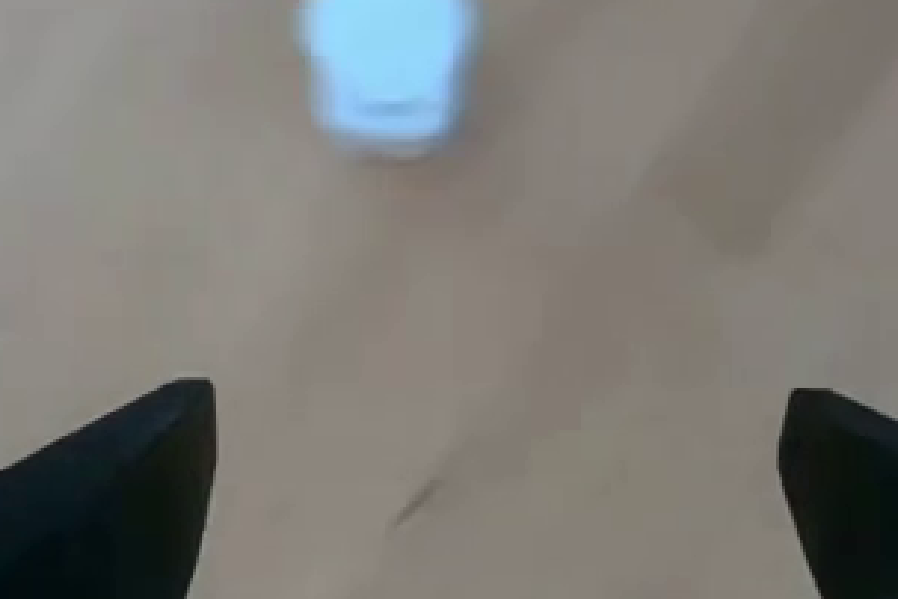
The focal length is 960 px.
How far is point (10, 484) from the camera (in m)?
0.078
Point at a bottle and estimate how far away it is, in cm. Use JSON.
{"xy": [392, 45], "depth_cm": 23.3}
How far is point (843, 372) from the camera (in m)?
0.315
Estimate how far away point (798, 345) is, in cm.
31.5
